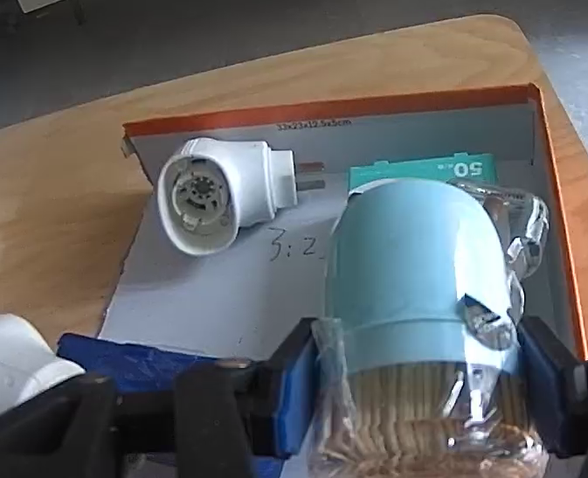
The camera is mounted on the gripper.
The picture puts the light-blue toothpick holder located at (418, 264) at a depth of 12.3 cm.
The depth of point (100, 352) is 23.8 cm.
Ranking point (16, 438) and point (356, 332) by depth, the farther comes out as point (356, 332).
